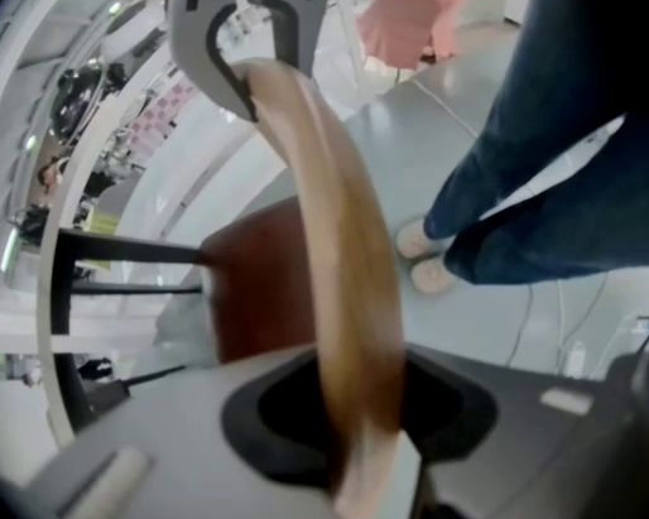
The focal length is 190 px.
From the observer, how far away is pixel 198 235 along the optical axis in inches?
49.82

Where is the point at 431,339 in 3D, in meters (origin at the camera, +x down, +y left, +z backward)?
(0.304, -0.387, -0.611)

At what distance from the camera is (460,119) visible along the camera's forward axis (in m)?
0.660

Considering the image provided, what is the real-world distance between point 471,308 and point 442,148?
0.718 meters

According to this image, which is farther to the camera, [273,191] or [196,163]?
[273,191]

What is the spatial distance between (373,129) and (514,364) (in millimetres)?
1231

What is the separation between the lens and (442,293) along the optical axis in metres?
0.628

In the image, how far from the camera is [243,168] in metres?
1.238

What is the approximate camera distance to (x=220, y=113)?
0.718m

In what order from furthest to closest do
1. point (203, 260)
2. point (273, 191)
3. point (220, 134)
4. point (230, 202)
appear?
point (230, 202) → point (273, 191) → point (220, 134) → point (203, 260)

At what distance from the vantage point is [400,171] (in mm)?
741

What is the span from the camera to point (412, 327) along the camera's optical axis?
64.7cm

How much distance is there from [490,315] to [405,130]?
90.8 cm

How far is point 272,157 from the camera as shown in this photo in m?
1.180

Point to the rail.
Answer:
(342, 255)

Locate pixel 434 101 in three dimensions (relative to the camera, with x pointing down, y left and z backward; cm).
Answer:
(-84.8, -56.1, -71.2)

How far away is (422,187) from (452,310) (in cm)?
51.8

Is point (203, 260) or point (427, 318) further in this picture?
point (427, 318)
